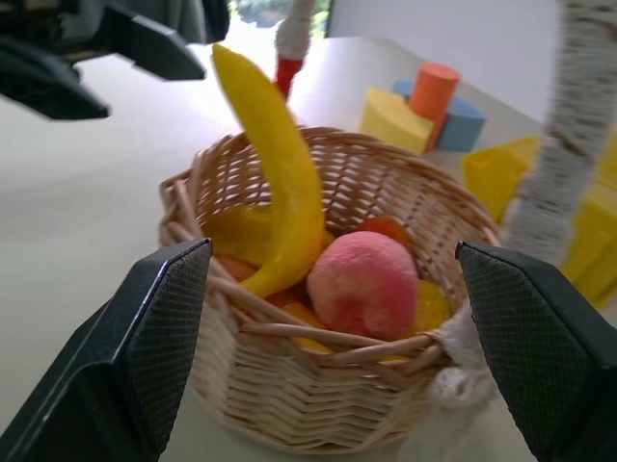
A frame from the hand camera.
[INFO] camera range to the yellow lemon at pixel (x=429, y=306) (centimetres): 23.8
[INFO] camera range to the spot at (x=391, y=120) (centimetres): 43.2
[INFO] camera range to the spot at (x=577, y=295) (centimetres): 6.8
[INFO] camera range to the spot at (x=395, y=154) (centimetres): 27.4
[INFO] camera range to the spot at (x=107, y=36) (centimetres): 22.0
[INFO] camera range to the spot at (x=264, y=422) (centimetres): 18.0
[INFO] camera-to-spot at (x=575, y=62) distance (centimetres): 9.5
